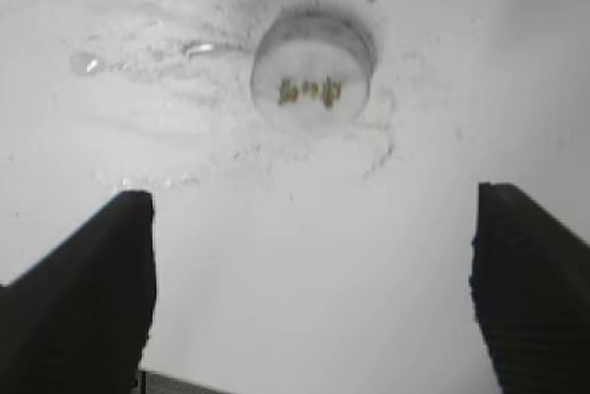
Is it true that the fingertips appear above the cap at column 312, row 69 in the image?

Nope

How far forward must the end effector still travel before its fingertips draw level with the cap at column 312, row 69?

45 mm

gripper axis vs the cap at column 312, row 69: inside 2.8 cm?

Yep

